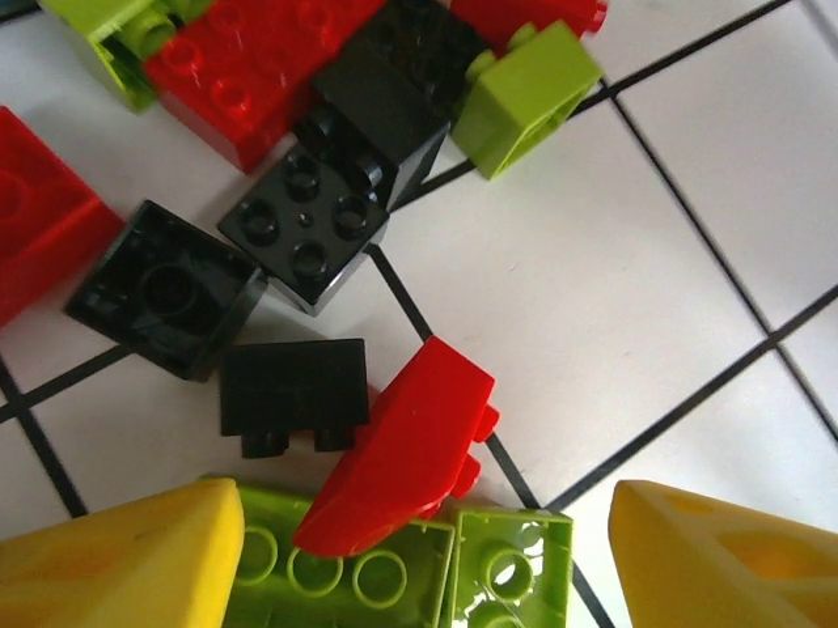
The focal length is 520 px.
(1) Tell me how wide the lime oblong brick near (525, 92) is.
Solution: 4.2 centimeters
